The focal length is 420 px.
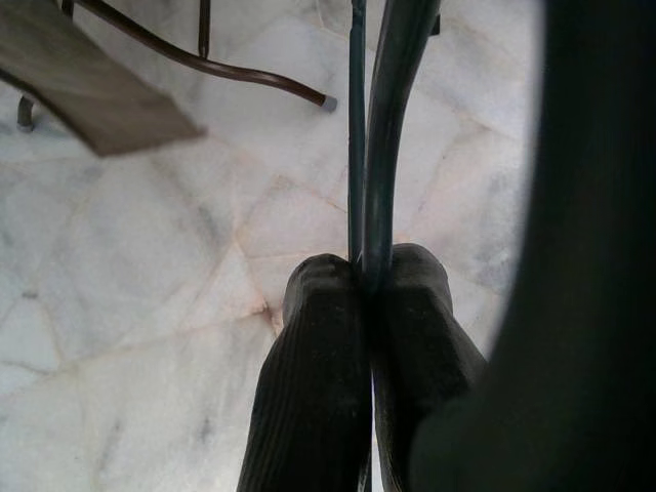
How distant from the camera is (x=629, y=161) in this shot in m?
0.070

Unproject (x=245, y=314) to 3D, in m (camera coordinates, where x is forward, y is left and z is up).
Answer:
(0.725, 0.140, -0.118)

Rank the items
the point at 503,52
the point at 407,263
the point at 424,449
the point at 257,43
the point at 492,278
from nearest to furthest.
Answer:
the point at 424,449
the point at 407,263
the point at 492,278
the point at 503,52
the point at 257,43

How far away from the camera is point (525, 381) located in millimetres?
61

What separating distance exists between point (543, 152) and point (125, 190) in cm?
84.9

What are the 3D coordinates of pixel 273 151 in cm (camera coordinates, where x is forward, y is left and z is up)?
(77.8, 9.9, 17.9)

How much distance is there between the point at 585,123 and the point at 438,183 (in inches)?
26.44

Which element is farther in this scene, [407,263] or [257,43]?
[257,43]

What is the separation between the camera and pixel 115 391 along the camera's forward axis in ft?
2.394

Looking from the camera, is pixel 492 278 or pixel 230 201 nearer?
pixel 492 278

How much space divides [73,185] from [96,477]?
54.5 cm

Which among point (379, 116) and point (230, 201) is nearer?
point (379, 116)

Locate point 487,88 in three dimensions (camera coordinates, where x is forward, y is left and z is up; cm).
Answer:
(75.0, -29.6, 28.9)

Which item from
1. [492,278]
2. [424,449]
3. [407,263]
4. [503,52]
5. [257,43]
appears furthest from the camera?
[257,43]

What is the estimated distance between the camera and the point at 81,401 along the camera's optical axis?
0.735 meters

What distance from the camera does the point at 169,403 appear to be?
712 millimetres

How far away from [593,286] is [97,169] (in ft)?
3.035

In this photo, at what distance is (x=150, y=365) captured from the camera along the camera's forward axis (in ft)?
2.393

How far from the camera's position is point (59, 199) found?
0.828 meters

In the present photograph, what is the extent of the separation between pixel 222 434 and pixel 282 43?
2.425 ft

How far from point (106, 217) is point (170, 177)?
0.488 feet

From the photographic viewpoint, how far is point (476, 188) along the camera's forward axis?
0.714 metres

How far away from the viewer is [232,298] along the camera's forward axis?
73.3 centimetres
